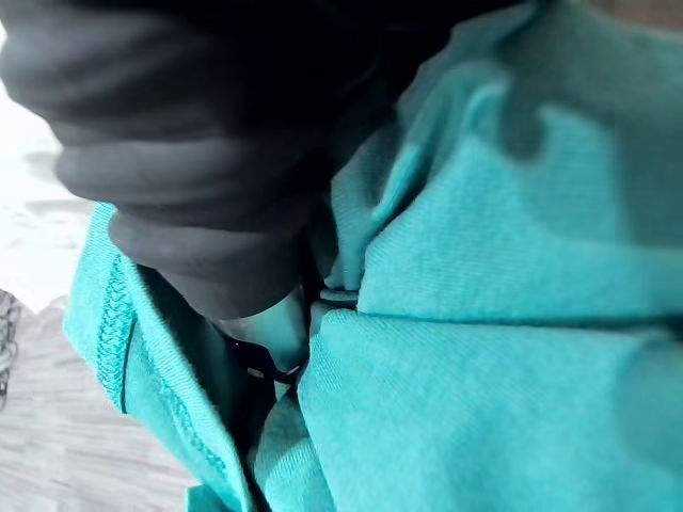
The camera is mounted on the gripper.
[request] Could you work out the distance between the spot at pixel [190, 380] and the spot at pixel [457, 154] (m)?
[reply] 0.071
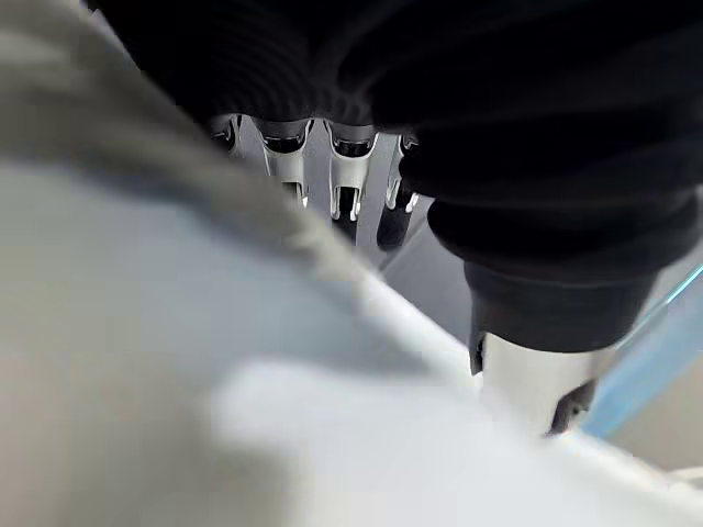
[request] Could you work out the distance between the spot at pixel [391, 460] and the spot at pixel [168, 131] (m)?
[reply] 0.101
